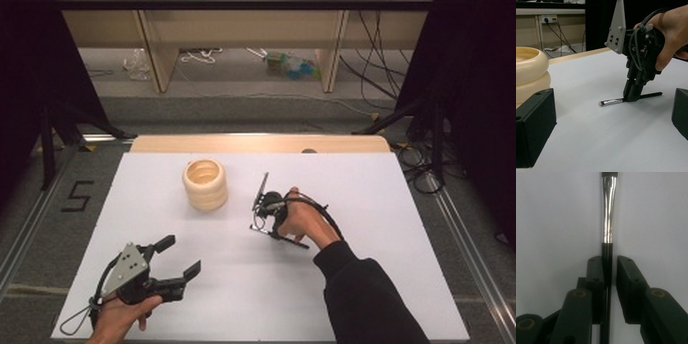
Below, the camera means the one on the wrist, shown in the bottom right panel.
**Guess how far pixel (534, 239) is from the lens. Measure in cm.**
Close to 11.0 cm.

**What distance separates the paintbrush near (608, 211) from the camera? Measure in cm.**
I'd say 10.5 cm.

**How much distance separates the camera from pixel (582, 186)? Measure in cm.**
Roughly 10.5 cm from the viewpoint.

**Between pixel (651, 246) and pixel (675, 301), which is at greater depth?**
Looks like pixel (651, 246).

